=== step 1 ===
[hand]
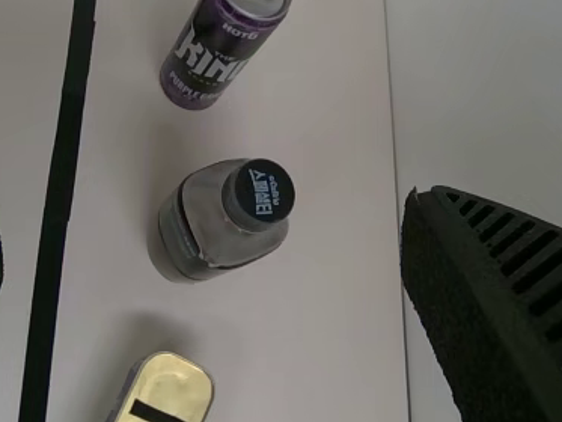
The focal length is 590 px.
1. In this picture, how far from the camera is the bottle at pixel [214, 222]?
35.3 cm
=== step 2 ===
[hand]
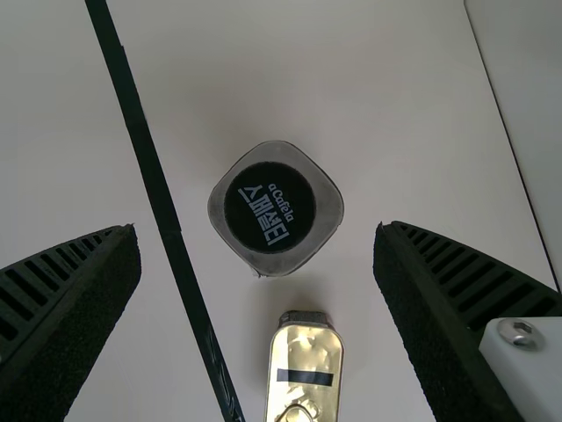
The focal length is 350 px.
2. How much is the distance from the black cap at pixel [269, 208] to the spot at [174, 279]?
20.2 cm
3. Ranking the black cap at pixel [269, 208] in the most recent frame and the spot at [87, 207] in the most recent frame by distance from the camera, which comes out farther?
The spot at [87, 207] in the most recent frame
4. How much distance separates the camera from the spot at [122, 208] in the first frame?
46.7 cm
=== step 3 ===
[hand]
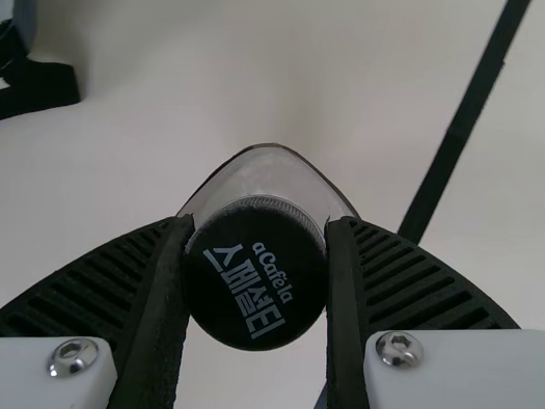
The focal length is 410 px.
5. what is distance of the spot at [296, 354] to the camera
31.6 cm
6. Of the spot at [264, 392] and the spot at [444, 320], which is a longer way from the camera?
The spot at [264, 392]
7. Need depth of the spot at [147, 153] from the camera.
32.8 cm
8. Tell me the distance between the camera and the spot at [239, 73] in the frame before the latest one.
30.9 cm
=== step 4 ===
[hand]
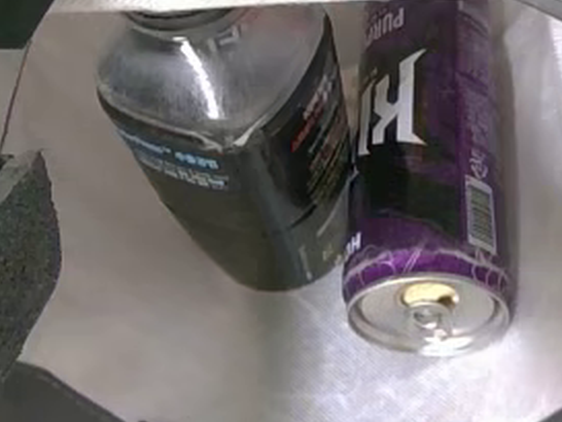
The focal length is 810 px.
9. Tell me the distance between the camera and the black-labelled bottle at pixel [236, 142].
24.5 cm
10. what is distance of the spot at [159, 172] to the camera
27.3 cm
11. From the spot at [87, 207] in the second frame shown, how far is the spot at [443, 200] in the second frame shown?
32.2 cm
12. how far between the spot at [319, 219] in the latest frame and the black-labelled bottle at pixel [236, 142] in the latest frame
6.5 cm
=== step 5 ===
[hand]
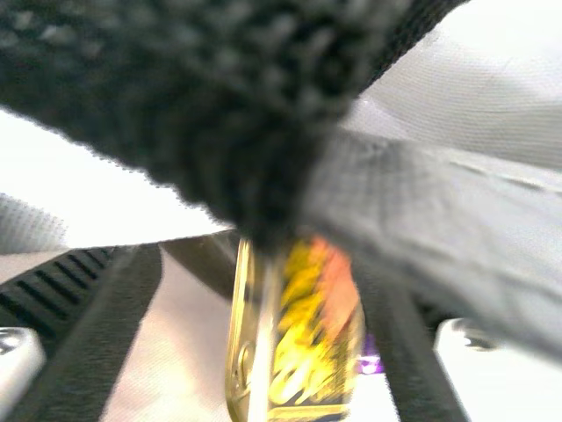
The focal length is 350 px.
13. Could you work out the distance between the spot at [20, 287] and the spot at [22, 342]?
1.9 cm
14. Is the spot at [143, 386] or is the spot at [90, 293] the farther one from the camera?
The spot at [143, 386]
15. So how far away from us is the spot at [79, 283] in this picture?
8.2 cm
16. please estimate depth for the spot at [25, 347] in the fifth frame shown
6.3 cm
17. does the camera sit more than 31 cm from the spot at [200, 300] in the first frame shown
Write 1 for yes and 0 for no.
1
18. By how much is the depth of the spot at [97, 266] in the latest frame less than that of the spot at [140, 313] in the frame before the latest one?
21.3 cm
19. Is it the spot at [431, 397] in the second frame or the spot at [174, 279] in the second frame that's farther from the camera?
The spot at [174, 279] in the second frame
